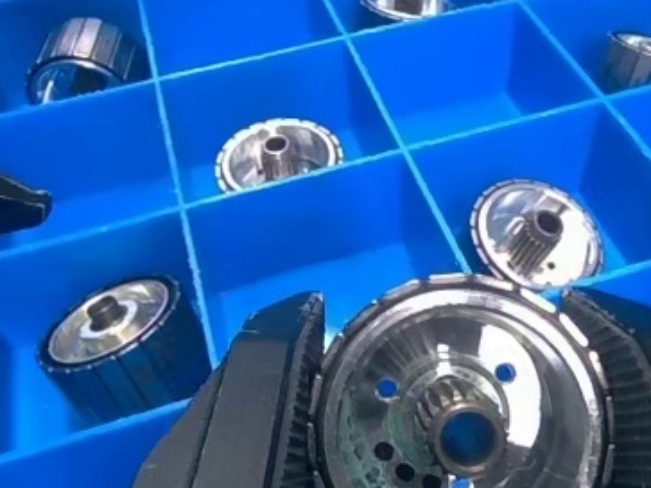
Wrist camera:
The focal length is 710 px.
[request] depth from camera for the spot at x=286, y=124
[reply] 20.2 cm
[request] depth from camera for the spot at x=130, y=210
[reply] 21.5 cm
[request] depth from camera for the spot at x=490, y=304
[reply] 8.5 cm
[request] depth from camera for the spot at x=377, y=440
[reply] 8.4 cm
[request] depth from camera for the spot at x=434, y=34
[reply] 21.6 cm
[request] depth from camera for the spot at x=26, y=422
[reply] 17.5 cm
